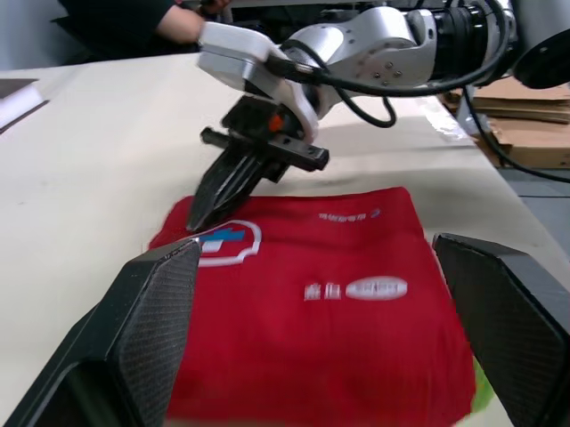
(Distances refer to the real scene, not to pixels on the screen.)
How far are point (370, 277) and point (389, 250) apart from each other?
0.086 ft

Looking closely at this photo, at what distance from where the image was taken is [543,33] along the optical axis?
0.770 ft

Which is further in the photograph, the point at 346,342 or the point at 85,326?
the point at 346,342

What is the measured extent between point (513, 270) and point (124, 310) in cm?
7.6

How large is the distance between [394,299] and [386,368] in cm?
3.4

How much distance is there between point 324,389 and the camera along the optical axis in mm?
140

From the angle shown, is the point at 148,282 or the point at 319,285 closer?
the point at 148,282

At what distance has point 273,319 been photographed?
0.514 ft

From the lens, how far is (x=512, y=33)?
0.248 metres

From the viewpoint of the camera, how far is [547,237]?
0.855ft

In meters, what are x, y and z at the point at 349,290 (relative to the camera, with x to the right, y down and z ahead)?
(0.030, 0.037, 0.169)

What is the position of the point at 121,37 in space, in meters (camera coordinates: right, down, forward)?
(-0.427, -0.459, 0.878)

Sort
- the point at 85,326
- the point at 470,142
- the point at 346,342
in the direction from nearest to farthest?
the point at 85,326
the point at 346,342
the point at 470,142

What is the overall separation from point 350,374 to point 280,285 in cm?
5.5

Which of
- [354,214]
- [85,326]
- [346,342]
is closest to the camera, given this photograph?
[85,326]

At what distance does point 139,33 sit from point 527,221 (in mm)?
941

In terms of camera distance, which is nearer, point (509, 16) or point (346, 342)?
point (346, 342)

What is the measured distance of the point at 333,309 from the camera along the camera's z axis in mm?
160

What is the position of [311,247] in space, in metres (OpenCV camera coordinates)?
(0.014, 0.019, 0.204)

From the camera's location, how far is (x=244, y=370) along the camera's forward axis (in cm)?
14.3

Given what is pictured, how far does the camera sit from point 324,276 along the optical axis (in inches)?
7.12

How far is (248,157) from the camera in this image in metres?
0.246

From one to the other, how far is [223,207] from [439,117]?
29.7cm
